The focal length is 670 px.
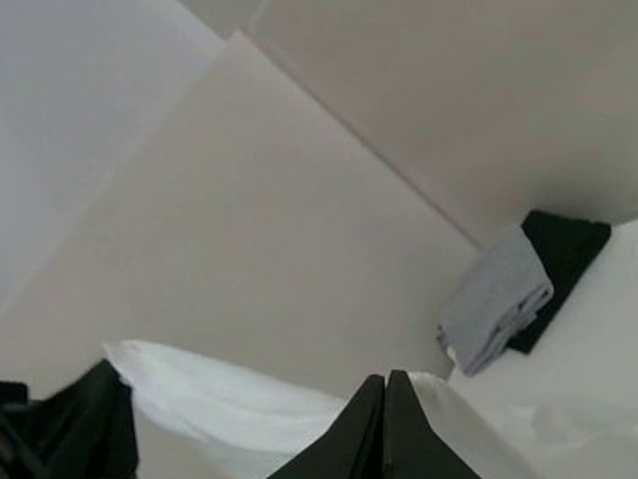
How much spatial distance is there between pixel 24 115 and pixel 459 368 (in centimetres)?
68.3

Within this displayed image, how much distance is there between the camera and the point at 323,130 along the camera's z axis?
42.28 inches

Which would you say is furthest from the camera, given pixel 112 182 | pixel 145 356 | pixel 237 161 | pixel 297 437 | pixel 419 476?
pixel 237 161

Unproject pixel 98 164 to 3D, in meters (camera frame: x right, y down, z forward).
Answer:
(-0.296, -0.100, 0.964)

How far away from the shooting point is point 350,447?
10.0 cm

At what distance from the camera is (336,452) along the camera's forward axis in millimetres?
97

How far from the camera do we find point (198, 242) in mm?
936

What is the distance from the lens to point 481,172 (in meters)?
1.00

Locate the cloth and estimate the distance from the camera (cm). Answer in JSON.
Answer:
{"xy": [205, 398], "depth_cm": 25.5}

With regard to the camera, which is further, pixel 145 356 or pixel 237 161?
pixel 237 161

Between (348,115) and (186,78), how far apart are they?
0.24 metres

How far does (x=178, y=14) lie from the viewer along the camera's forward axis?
1061 millimetres

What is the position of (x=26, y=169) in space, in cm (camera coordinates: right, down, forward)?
(-37.5, -8.8, 92.5)

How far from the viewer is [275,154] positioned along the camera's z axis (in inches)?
40.32

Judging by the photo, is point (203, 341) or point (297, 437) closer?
point (297, 437)

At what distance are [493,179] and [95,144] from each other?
22.40 inches

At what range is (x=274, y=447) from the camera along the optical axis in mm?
225

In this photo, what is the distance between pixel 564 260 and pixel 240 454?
737 millimetres
